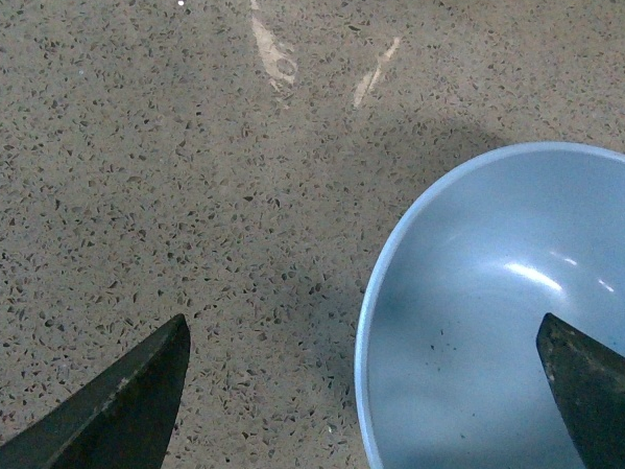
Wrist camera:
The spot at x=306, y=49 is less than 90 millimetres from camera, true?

No

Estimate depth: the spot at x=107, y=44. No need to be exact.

Maybe 176 millimetres.

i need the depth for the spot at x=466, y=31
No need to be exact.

Maybe 203 millimetres.

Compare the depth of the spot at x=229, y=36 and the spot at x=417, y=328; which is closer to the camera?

That would be the spot at x=417, y=328.

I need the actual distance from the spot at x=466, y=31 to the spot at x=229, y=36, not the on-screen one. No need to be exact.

About 114 millimetres apart.

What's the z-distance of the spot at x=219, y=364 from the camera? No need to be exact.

Somewhere near 145 millimetres.

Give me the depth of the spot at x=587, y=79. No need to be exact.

Looks like 203 millimetres.

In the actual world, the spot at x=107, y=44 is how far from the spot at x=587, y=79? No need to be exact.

Close to 224 millimetres.

